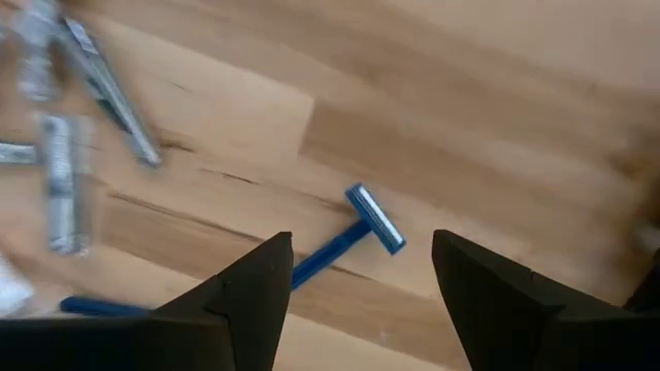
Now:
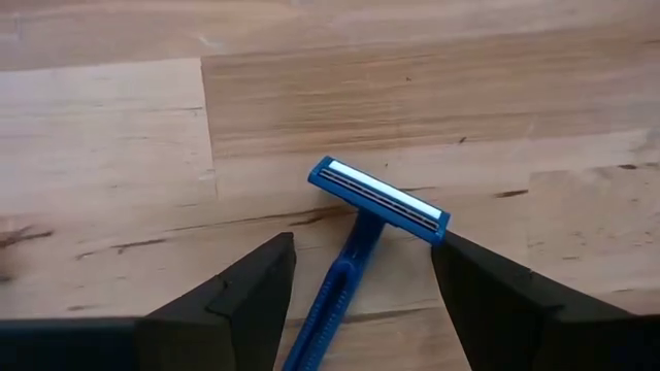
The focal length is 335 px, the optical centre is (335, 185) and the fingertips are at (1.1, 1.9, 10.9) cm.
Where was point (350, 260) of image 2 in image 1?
[345, 239]
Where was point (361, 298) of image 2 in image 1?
[343, 259]
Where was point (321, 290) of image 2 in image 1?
[324, 247]
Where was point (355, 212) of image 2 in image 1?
[358, 218]
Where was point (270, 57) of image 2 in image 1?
[356, 115]
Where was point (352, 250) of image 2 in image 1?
[348, 235]
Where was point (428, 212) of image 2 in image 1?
[396, 237]
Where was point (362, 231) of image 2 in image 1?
[357, 228]
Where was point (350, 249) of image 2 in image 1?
[347, 234]
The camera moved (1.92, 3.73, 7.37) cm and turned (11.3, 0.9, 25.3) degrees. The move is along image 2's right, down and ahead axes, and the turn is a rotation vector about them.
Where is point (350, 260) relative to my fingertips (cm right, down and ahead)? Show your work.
Match in image 1: (345, 239)
Lens distortion: small
Corrected for the turn = (345, 239) rotated by (-11.3, -0.9, -25.3) degrees = (378, 299)
Disparity in y = 299 - 260 = 39 px
Pixels from centre = 299 - 185 = 114 px
Depth = (focal length * move down - pixels from centre * move ahead) / disparity = (335 * 3.73 - 114 * 7.37) / 39 = (1249.55 - 840.18) / 39 = 409.37 / 39 = 10.5 cm
Right of the camera = (x - centre x) * depth / focal length = (350 - 335) * 10.5 / 335 = 0.5 cm
Down from the camera = (y - centre y) * depth / focal length = (260 - 185) * 10.5 / 335 = 2.4 cm
Offset = (right, down, depth) - fingertips = (0.5, 2.4, 10.5) - (1.1, 1.9, 10.9) = (-0.6, 0.5, -0.4) cm
Between the fingers? yes
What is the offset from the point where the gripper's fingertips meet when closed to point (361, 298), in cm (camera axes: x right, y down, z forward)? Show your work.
Match in image 1: (343, 259)
Lens distortion: small
Corrected for the turn = (343, 259) rotated by (-11.3, -0.9, -25.3) degrees = (386, 320)
Disparity in x = 386 - 361 = 25 px
Pixels from centre = 386 - 335 = 51 px
Depth = (focal length * move right - pixels from centre * move ahead) / disparity = (335 * 1.92 - 51 * 7.37) / 25 = (643.2 - 375.87) / 25 = 267.33 / 25 = 10.7 cm
Right of the camera = (x - centre x) * depth / focal length = (361 - 335) * 10.7 / 335 = 0.8 cm
Down from the camera = (y - centre y) * depth / focal length = (298 - 185) * 10.7 / 335 = 3.6 cm
Offset = (right, down, depth) - fingertips = (0.8, 3.6, 10.7) - (1.1, 1.9, 10.9) = (-0.3, 1.7, -0.2) cm
Between the fingers? maybe
